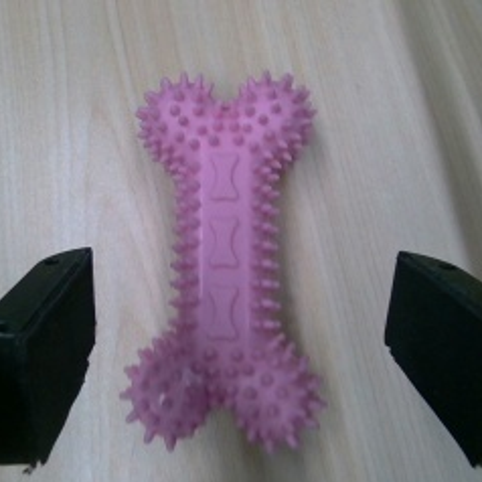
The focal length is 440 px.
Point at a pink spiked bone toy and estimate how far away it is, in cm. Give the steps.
Position in the image: (221, 361)
Edge pixels: (215, 99), (222, 403)
Size in pixels = sqrt((222 - 215)^2 + (403 - 99)^2) = 304 px
Physical size: about 9.4 cm
Depth = focal length * physical size / size in pixels = 440 * 9.4 / 304 = 13.6 cm
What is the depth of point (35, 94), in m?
0.18
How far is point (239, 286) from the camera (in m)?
0.13
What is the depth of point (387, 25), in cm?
17.1
